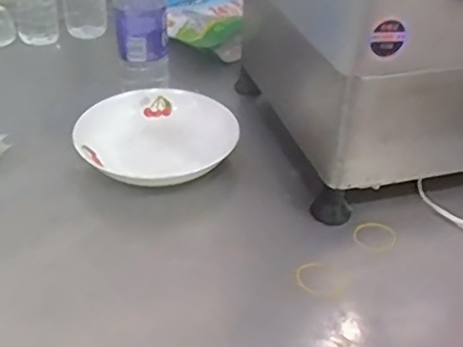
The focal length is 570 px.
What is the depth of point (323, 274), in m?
0.504
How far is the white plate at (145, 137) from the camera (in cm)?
66.1
